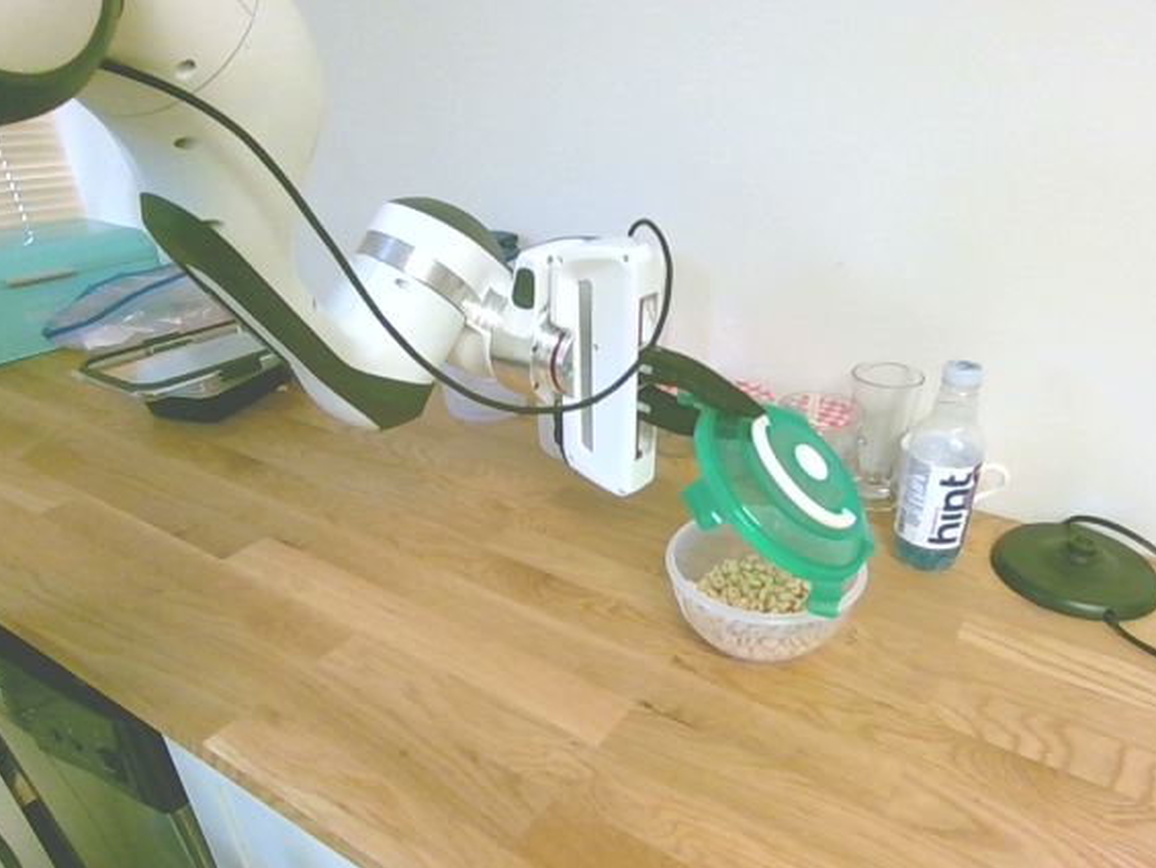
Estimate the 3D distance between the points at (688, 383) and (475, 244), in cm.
19.3
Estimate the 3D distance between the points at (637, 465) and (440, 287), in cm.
20.0
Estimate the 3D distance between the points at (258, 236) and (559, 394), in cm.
26.5
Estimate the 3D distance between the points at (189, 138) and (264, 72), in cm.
4.7
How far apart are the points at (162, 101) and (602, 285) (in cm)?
28.2
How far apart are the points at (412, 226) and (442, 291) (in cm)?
4.9
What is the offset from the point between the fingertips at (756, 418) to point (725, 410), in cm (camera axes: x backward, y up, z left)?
0.1, 0.6, 2.2
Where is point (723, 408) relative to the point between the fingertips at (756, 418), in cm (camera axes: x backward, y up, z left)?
0.0, 0.7, 2.3
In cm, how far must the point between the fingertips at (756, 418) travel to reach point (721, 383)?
3.6
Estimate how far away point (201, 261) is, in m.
0.422
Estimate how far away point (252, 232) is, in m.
0.421
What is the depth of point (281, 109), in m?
0.389
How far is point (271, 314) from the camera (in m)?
0.464
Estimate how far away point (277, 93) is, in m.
0.382
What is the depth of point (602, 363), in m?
0.595
